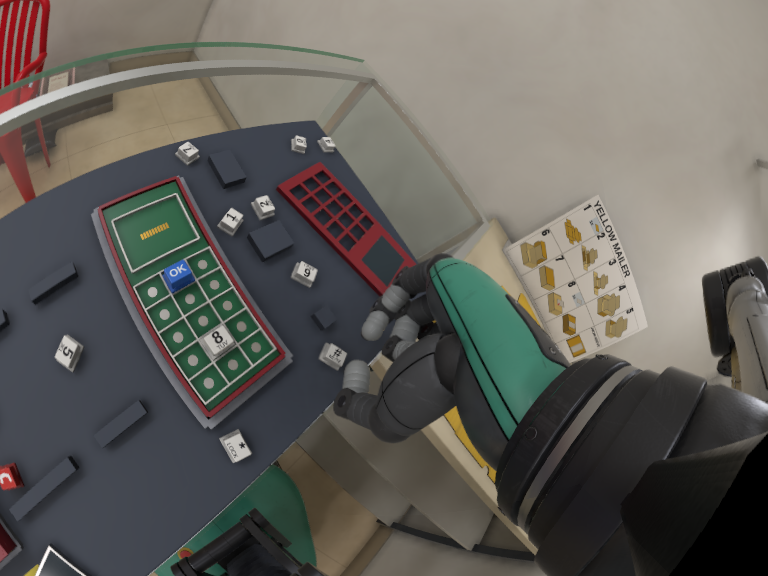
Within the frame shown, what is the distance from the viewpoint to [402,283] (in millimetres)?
177

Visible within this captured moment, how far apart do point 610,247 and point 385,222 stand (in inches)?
25.63

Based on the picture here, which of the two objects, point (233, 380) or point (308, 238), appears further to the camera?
point (308, 238)

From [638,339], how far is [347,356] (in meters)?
0.966

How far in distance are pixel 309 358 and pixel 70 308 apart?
0.530ft

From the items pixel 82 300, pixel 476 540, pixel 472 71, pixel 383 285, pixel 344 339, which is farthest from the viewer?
pixel 476 540

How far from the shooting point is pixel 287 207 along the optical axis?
22.0cm

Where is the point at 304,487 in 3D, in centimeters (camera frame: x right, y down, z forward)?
(-30.7, 76.9, 90.6)

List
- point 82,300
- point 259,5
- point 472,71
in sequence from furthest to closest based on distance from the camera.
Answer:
point 259,5
point 472,71
point 82,300

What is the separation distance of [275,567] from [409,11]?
148.5 cm

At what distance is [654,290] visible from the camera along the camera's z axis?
1.920 ft

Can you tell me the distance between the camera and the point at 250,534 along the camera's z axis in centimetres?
39.4

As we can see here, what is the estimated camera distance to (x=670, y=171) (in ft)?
1.427

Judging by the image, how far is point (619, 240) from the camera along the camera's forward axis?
1.851 ft

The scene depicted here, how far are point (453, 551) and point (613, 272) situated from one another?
3.431 feet

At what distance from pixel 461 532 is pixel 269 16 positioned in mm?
2089

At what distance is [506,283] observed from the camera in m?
0.669

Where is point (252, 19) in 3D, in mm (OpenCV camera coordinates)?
(-617, -1260, 841)

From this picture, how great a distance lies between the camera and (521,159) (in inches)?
26.50

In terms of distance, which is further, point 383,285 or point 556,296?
point 556,296

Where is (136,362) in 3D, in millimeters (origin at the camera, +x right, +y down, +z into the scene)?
(-136, 41, 115)

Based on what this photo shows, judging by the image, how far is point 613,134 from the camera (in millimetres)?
494

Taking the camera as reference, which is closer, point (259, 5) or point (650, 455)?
point (650, 455)
